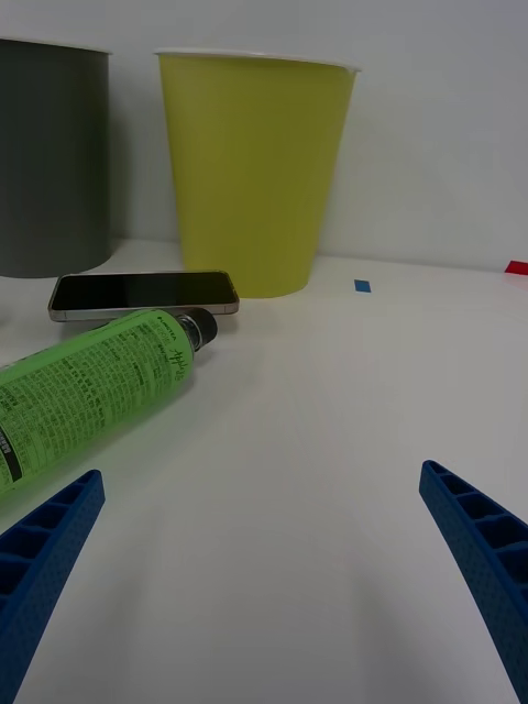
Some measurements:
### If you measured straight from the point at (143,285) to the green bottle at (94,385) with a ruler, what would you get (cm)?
17.6 cm.

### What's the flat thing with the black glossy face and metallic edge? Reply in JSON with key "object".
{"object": "smartphone"}

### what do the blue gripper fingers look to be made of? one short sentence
They look like they're made of plastic or a rubbery material.

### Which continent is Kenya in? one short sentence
Kenya is in Africa.

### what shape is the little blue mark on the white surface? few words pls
roughly square

